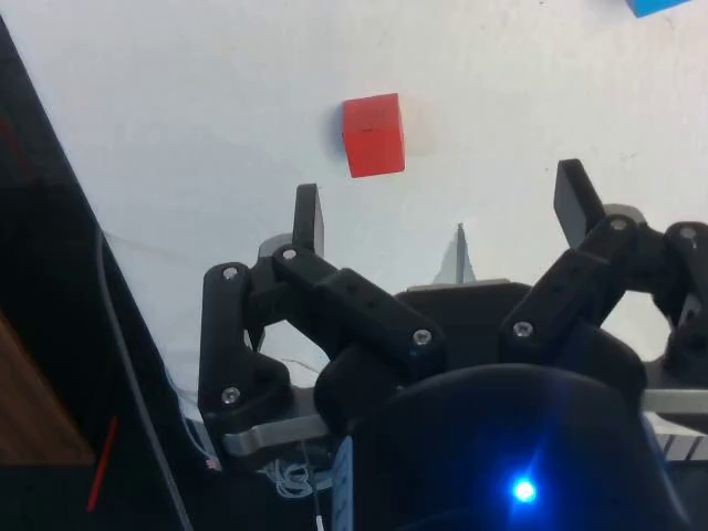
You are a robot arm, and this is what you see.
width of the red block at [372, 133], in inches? 1.9 inches or so.
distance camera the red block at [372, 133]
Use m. It's 0.564 metres away.
